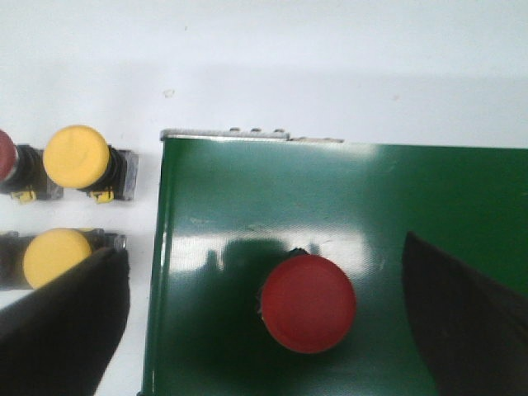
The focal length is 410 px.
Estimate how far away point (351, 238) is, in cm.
23.9
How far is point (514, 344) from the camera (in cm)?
7.0
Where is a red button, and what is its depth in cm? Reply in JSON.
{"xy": [307, 303], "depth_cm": 14.8}
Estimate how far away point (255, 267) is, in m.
0.24
